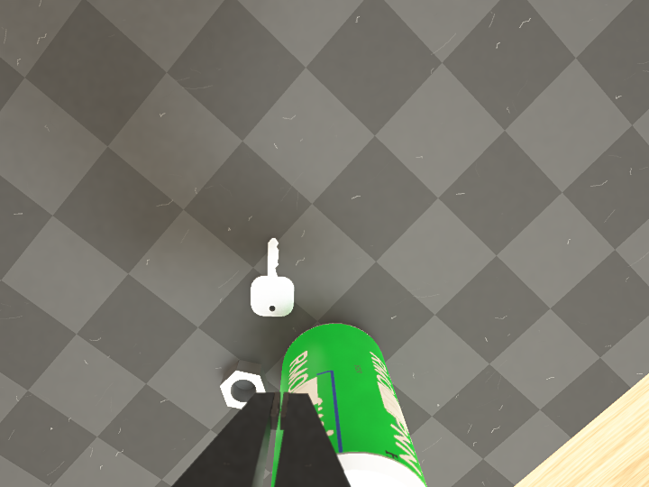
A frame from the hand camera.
the can near x=352, y=405 depth value (metres) = 0.195
the key near x=272, y=288 depth (metres) = 0.269
3D dist the can near x=352, y=405 to the key near x=272, y=288 (metres) = 0.097
the nut near x=242, y=372 depth (from camera) (metres) = 0.271
d(the surface at x=595, y=23, the surface at x=617, y=67) (metres) = 0.027
